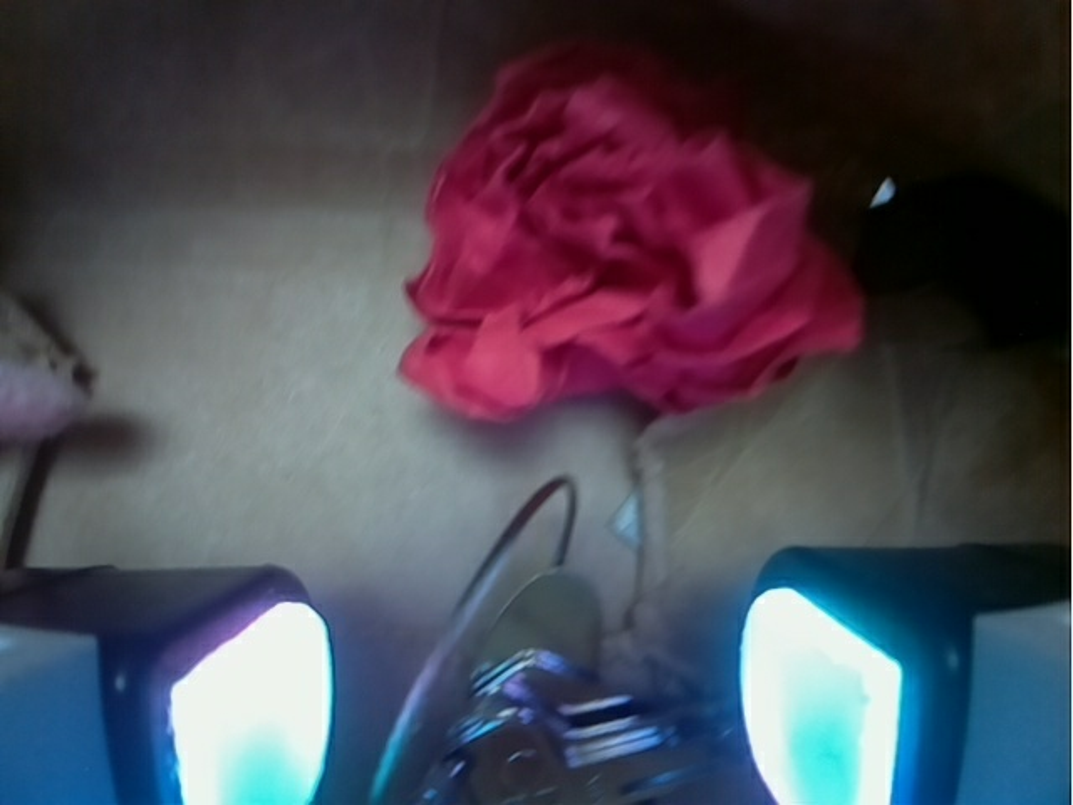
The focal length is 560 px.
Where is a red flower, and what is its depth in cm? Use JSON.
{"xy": [621, 247], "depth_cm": 6.6}
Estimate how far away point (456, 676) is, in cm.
8.7
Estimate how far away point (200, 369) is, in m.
0.088
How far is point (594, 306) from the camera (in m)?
0.070
